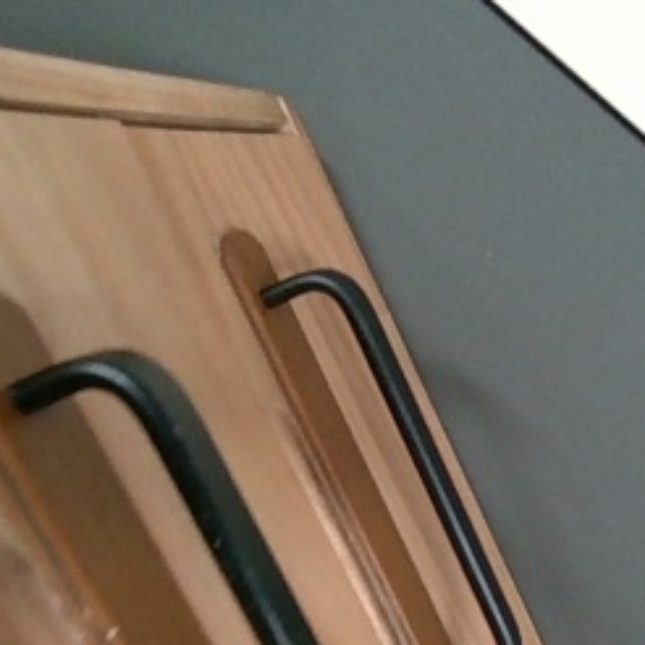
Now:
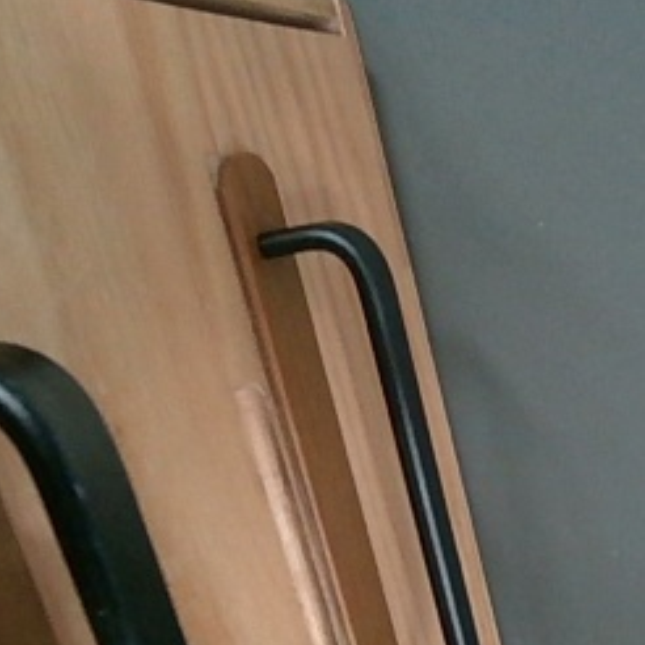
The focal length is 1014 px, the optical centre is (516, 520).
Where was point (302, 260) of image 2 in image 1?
[297, 306]
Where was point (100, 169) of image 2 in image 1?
[136, 249]
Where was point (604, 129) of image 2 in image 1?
[523, 163]
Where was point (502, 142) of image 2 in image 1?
[442, 192]
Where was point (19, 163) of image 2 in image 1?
[82, 249]
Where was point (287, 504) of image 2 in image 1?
[321, 496]
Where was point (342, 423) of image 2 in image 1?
[354, 434]
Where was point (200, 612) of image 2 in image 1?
hidden
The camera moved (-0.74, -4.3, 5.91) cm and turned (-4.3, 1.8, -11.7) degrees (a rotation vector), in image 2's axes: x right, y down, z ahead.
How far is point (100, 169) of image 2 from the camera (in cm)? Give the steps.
Match in image 1: (136, 249)
Lens distortion: small
Without the rotation = (136, 249) rotated by (4.3, -1.8, 11.7) degrees = (162, 84)
Disparity in y = 84 - 169 = -85 px
Pixels from centre = 84 - 520 = -436 px
Depth = (focal length * move down - pixels from centre * move ahead) / disparity = (1014 * (-4.3) - (-436) * 5.91) / (-85) = (-4360.2 - (-2576.76)) / (-85) = -1783.44 / (-85) = 21.0 cm
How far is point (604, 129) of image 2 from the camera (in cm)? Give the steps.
Match in image 1: (523, 163)
Lens distortion: small
Without the rotation = (523, 163) rotated by (4.3, -1.8, 11.7) degrees = (573, 82)
Disparity in y = 82 - 129 = -47 px
Pixels from centre = 82 - 520 = -438 px
Depth = (focal length * move down - pixels from centre * move ahead) / disparity = (1014 * (-4.3) - (-438) * 5.91) / (-47) = (-4360.2 - (-2588.58)) / (-47) = -1771.62 / (-47) = 37.7 cm
